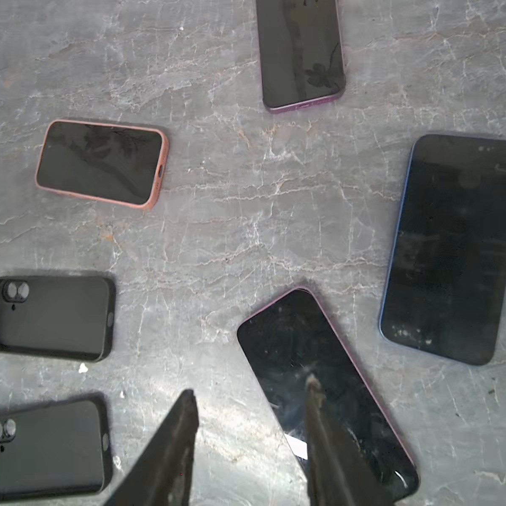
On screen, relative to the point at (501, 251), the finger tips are lower.
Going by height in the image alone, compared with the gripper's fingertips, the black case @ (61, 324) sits higher.
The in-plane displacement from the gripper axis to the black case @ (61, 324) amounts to 7.2 inches to the left and 4.3 inches down.
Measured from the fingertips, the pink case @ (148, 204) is 8.5 inches away.
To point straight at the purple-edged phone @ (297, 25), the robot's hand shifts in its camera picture up.
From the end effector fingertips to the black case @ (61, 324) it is 10.6 inches.
